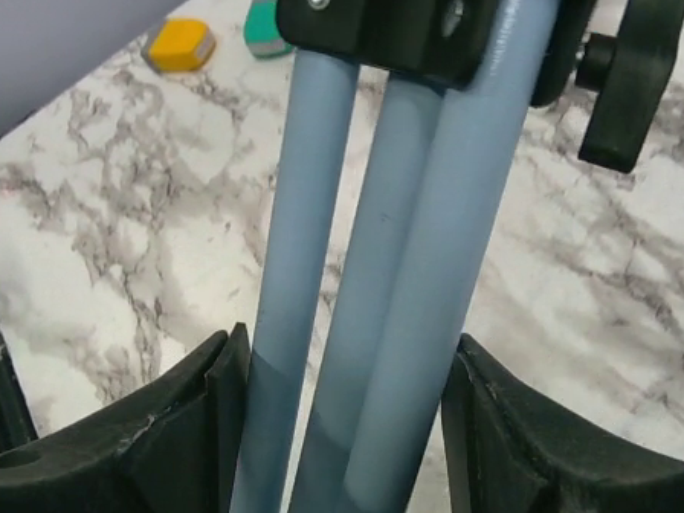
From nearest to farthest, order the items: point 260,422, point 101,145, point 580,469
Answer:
point 580,469 → point 260,422 → point 101,145

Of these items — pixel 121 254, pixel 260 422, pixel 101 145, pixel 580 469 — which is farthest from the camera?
pixel 101 145

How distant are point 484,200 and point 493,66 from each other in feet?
0.074

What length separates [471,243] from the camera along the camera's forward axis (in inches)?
4.19

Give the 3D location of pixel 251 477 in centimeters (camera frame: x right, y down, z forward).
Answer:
(-2.0, 5.0, 13.5)

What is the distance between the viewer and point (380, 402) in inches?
4.57

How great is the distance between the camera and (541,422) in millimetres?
86

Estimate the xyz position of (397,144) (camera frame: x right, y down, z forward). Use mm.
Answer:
(11, -21, 113)

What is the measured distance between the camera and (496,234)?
330 mm

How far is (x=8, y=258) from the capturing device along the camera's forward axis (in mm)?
459

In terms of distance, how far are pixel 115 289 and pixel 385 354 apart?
33.1 centimetres

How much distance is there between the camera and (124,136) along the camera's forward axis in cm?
48.8

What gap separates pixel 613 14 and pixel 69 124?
0.435m

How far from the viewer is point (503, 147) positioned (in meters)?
0.102

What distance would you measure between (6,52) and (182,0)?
16.8 cm

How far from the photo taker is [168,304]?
1.257ft

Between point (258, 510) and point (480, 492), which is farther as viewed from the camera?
point (258, 510)

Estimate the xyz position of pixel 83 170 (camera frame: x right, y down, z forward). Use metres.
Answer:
(-0.204, -0.068, 0.484)

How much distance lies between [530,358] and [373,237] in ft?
0.653

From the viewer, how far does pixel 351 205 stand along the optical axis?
373 millimetres

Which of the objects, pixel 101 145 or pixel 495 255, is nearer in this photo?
pixel 495 255

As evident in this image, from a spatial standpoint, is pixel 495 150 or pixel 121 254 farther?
pixel 121 254
